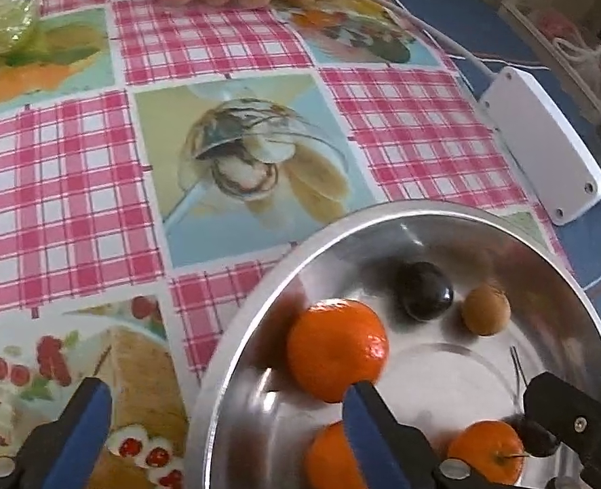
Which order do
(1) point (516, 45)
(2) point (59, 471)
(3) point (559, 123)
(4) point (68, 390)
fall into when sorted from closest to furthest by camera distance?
(2) point (59, 471) < (4) point (68, 390) < (3) point (559, 123) < (1) point (516, 45)

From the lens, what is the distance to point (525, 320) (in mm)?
207

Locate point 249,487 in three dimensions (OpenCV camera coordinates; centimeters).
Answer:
(-1.6, 9.0, 13.6)

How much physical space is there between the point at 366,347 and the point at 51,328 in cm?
12.8

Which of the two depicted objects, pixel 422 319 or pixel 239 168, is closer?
pixel 422 319

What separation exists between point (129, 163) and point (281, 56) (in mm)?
130

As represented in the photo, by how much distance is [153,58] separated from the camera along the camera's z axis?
9.17 inches

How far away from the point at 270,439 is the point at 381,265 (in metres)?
0.091

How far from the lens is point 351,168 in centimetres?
23.0

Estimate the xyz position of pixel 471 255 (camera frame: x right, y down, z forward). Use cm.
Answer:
(8.9, 0.5, 20.3)

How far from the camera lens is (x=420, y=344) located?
191 millimetres

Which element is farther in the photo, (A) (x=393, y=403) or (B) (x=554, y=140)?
(B) (x=554, y=140)

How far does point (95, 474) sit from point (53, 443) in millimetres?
86

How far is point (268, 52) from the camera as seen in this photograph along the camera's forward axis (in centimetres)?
25.8

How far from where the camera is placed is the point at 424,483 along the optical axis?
0.069 metres

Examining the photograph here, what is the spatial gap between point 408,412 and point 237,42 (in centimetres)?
24.4

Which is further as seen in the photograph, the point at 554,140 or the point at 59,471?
the point at 554,140

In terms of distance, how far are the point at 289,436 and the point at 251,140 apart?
0.493ft

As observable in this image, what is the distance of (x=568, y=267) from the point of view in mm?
247

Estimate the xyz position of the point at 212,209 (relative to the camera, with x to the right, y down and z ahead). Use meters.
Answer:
(-0.042, -0.017, 0.196)

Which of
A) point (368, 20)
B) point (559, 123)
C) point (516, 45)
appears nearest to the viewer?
point (559, 123)

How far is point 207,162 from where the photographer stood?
0.207 metres

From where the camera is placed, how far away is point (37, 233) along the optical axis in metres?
0.167
